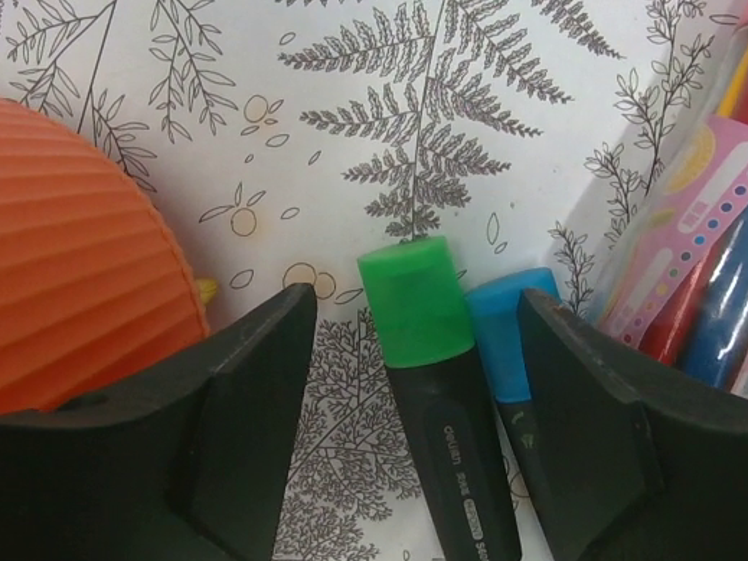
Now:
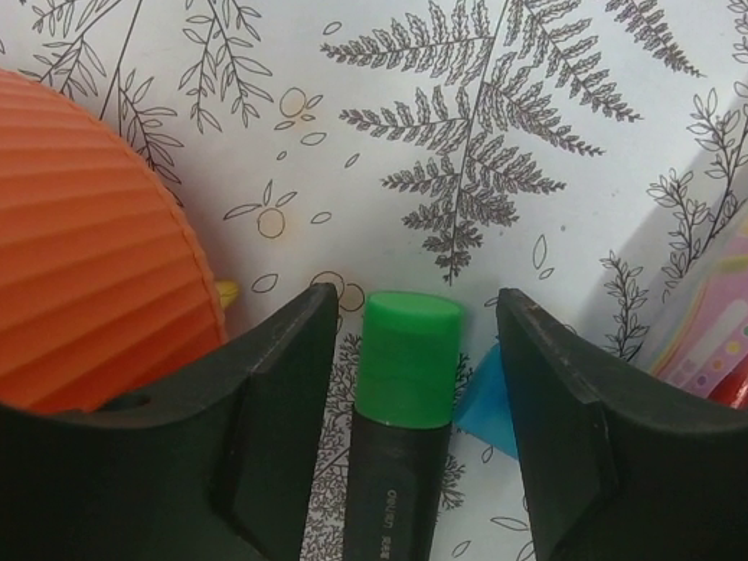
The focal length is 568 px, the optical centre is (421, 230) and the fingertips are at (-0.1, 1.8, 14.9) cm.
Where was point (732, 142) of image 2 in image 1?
[655, 114]
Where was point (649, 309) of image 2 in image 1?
[596, 271]
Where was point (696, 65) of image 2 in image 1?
[616, 48]
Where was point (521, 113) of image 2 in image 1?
[464, 102]
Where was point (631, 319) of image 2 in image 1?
[582, 283]
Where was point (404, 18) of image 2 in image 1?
[352, 24]
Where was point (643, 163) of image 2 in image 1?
[578, 140]
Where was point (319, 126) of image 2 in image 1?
[281, 128]
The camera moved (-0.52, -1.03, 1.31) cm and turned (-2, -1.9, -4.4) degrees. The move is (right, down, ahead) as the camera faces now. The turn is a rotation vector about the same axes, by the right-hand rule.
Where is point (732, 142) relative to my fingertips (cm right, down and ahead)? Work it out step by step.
Match in image 1: (655, 114)
Lens distortion: small
With the camera's turn undone = (655, 114) rotated by (2, 1.9, 4.4) degrees = (688, 111)
Shift in x = 688 - 732 = -44 px
Pixels from centre = 688 - 421 = 267 px
Depth = (focal length * move right - pixels from centre * move ahead) / shift = (568 * (-0.52) - 267 * 1.31) / (-44) = (-295.36 - 349.77) / (-44) = -645.13 / (-44) = 14.7 cm
Right of the camera ~ 8.2 cm
Down from the camera ~ -2.3 cm
From the fingertips = (right, down, depth) - fingertips = (8.2, -2.3, 14.7) - (-0.1, 1.8, 14.9) = (8.3, -4.1, -0.2) cm
Is that point where the fingertips would close? no
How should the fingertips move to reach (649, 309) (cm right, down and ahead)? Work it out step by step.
Match in image 1: (596, 271)
Lens distortion: small
With the camera's turn undone = (596, 271) rotated by (2, 1.9, 4.4) degrees = (613, 266)
Shift in y = 266 - 309 = -43 px
Pixels from centre = 266 - 230 = 36 px
Depth = (focal length * move down - pixels from centre * move ahead) / shift = (568 * (-1.03) - 36 * 1.31) / (-43) = (-585.04 - 47.16) / (-43) = -632.2 / (-43) = 14.7 cm
Right of the camera = (x - centre x) * depth / focal length = (649 - 421) * 14.7 / 568 = 5.9 cm
Down from the camera = (y - centre y) * depth / focal length = (309 - 230) * 14.7 / 568 = 2.0 cm
From the fingertips = (right, down, depth) - fingertips = (5.9, 2.0, 14.7) - (-0.1, 1.8, 14.9) = (6.0, 0.2, -0.2) cm
Is that point where the fingertips would close? no
